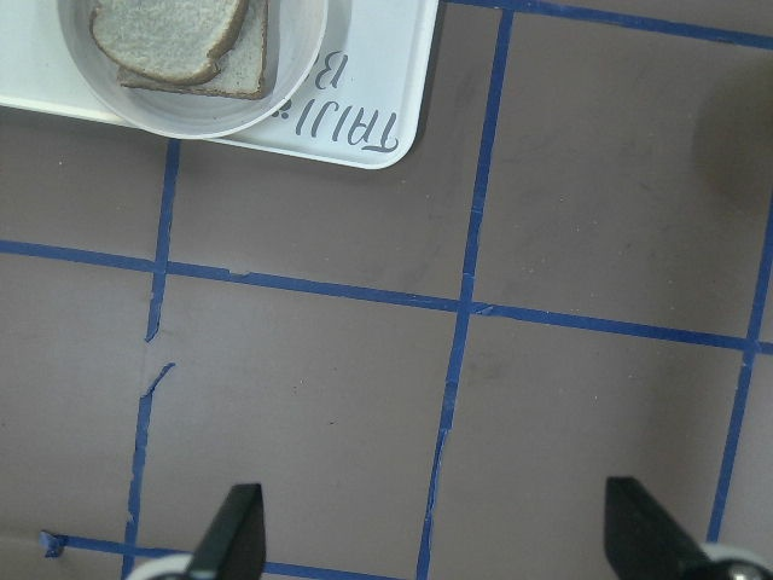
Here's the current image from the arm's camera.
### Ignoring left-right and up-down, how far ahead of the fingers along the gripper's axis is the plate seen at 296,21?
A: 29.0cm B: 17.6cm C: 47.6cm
A: 29.0cm

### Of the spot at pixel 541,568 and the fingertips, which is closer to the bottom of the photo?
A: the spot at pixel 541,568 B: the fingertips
A: the spot at pixel 541,568

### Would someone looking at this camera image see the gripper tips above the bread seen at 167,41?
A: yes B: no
B: no

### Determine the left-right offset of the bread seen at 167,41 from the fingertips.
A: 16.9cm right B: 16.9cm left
B: 16.9cm left

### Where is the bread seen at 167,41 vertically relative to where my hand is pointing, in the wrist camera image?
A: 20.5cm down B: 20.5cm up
B: 20.5cm up

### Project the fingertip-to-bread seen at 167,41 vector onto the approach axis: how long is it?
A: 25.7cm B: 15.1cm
A: 25.7cm

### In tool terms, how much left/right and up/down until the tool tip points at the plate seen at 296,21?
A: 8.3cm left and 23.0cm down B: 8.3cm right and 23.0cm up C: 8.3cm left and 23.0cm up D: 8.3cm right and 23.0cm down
C: 8.3cm left and 23.0cm up

